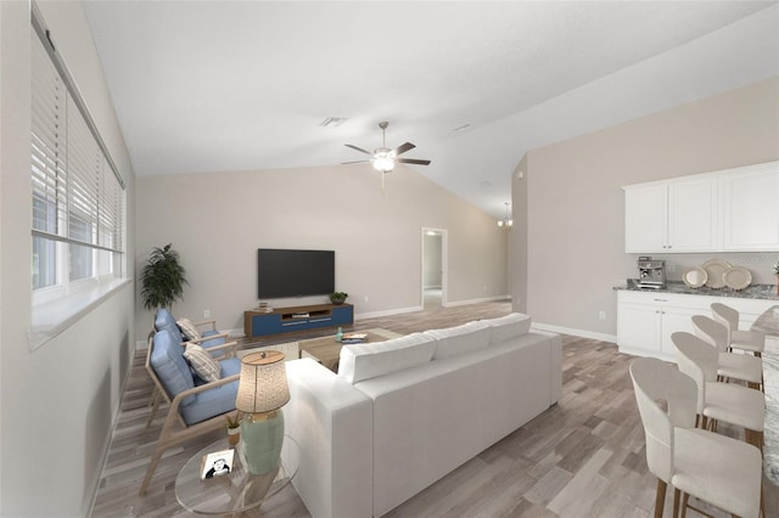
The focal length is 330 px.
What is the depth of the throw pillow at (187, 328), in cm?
327.7
